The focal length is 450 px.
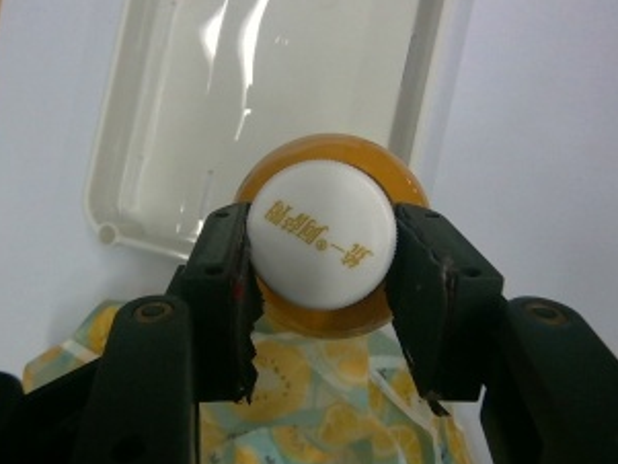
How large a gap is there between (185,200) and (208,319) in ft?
0.831

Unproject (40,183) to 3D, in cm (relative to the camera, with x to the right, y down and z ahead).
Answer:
(-20.9, -3.7, 33.2)

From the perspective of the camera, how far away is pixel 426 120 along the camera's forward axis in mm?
300

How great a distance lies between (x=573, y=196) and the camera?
0.292 meters

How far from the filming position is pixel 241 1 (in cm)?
31.1

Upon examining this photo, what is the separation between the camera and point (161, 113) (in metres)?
0.317

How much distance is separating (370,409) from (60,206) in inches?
10.53

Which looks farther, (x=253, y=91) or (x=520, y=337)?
(x=253, y=91)

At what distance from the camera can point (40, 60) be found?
0.331 meters

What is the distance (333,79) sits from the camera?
12.01 inches

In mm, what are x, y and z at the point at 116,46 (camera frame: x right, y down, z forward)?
(-127, -123, 284)

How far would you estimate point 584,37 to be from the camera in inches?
11.43

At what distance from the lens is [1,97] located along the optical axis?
335mm

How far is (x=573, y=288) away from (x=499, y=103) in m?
0.127

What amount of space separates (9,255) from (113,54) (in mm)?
181

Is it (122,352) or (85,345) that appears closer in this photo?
(122,352)

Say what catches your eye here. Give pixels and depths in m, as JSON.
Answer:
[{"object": "white cap", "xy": [319, 235], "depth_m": 0.094}]

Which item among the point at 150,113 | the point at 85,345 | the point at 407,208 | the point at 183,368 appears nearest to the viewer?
the point at 183,368
